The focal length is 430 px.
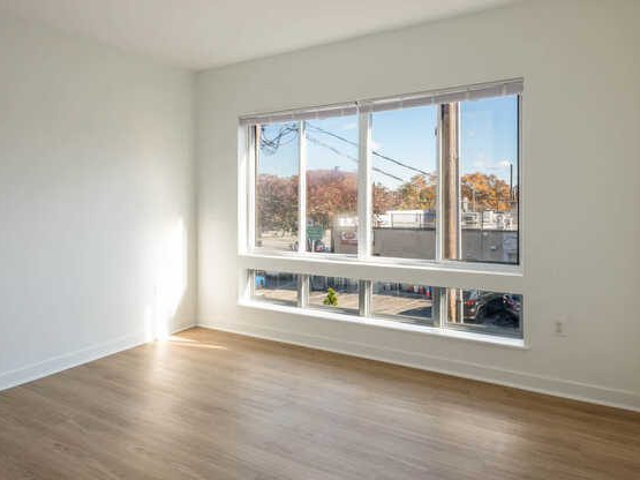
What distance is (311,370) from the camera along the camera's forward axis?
3.30 metres

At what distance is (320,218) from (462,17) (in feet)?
6.39

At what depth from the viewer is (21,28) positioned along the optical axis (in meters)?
3.09

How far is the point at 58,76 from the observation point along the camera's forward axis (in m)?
3.32

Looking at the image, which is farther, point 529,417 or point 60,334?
point 60,334

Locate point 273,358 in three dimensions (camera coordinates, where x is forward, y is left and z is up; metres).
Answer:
(3.58, 0.38, -0.98)

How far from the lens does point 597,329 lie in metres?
2.67

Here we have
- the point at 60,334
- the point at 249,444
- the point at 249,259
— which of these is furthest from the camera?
the point at 249,259

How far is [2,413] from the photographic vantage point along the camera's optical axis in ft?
8.77

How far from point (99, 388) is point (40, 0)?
8.52 feet

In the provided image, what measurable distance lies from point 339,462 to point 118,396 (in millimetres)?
1636

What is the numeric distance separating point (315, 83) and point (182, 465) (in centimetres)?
298

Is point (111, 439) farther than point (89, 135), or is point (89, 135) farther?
point (89, 135)

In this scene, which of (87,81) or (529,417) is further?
(87,81)

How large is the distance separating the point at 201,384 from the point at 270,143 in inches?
90.3

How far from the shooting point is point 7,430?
8.07 feet

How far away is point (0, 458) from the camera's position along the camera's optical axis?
7.17 feet

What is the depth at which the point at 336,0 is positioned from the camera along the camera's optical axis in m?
2.84

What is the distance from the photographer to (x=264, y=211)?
4.27 meters

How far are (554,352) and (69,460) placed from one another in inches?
114

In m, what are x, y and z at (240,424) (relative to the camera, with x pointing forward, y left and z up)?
(2.49, 0.46, -1.06)

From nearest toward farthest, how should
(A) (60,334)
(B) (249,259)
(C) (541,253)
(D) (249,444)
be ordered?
1. (D) (249,444)
2. (C) (541,253)
3. (A) (60,334)
4. (B) (249,259)

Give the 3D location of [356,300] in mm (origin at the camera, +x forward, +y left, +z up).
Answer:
(3733, -325, -529)
